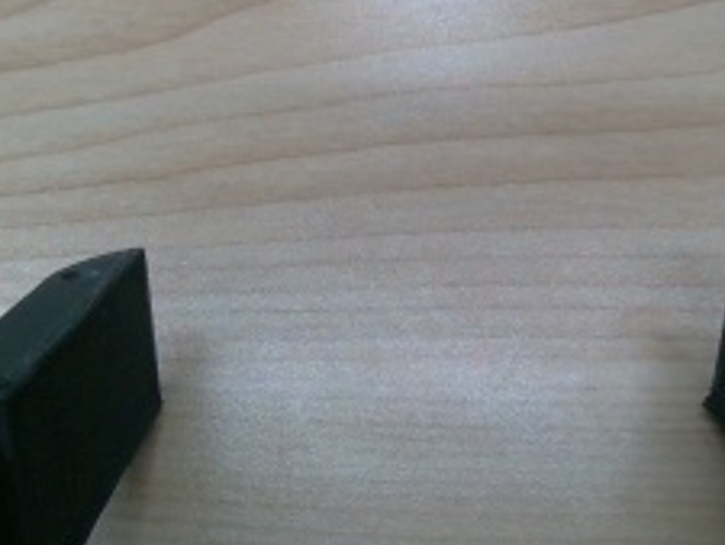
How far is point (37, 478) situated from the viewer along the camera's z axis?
0.07 metres

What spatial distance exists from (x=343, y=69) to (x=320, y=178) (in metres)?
0.03

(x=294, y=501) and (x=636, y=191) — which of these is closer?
(x=294, y=501)

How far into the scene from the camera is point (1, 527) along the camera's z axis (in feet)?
0.21

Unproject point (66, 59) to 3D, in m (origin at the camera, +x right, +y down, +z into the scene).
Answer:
(-0.057, -0.041, 0.134)

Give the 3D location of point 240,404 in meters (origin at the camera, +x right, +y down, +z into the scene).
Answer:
(-0.018, 0.019, 0.104)

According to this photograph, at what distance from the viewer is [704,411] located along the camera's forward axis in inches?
4.05

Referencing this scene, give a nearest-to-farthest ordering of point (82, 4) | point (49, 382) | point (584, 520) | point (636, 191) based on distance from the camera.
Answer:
point (49, 382) → point (584, 520) → point (636, 191) → point (82, 4)

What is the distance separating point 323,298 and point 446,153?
0.114ft

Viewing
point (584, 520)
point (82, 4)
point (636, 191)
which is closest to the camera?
point (584, 520)

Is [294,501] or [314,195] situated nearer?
[294,501]

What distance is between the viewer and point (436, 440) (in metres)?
0.10

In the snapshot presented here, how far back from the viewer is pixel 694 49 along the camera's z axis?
0.13 meters

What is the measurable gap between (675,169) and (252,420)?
0.08 meters

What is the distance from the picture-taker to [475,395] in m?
0.10

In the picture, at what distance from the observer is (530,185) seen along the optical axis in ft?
0.39

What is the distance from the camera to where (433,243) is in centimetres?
11.6

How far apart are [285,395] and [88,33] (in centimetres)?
8.4

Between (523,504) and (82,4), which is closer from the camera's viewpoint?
(523,504)

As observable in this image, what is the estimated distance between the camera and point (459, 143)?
0.408 ft

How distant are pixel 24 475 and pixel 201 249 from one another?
5.7cm

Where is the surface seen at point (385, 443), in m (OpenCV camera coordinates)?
(0.003, 0.024, 0.101)

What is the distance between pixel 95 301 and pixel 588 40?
0.11 m
